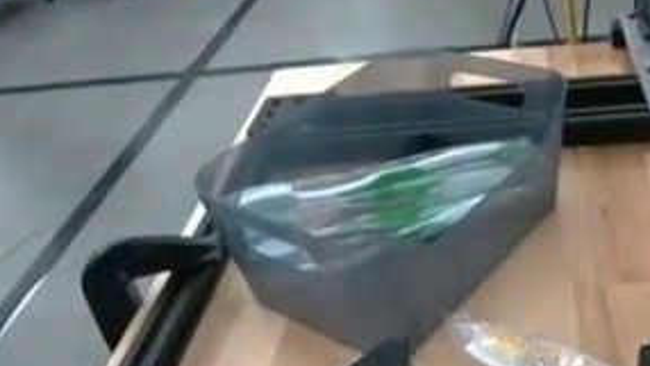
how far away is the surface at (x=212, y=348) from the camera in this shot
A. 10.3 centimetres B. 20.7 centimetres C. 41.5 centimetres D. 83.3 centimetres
C
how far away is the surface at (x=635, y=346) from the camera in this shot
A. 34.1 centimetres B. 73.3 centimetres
A
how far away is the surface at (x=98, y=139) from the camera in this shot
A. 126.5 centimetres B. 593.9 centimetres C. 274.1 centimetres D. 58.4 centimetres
C
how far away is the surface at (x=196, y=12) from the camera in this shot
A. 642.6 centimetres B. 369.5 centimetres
B
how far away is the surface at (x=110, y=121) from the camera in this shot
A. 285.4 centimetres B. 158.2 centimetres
A
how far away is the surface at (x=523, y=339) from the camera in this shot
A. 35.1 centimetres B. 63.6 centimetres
A
